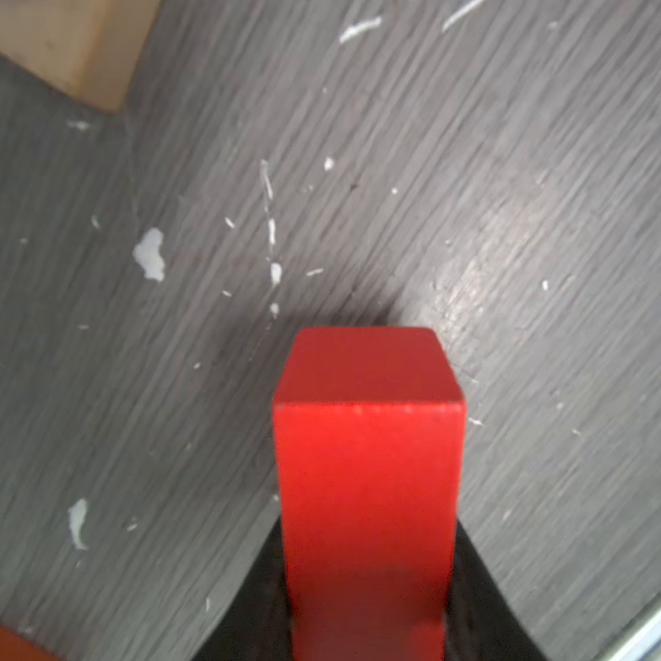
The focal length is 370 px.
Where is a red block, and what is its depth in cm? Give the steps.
Position in the image: (368, 397)
Edge pixels: (280, 494), (457, 494)
Span in the image = 457 - 280 = 177 px
Real span ≈ 2.8 cm
Distance from the camera = focal length · real span / span in the image = 370 · 2.8 / 177 = 5.9 cm
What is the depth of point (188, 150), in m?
0.080
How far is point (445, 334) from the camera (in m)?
0.097
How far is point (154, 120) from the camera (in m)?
0.078
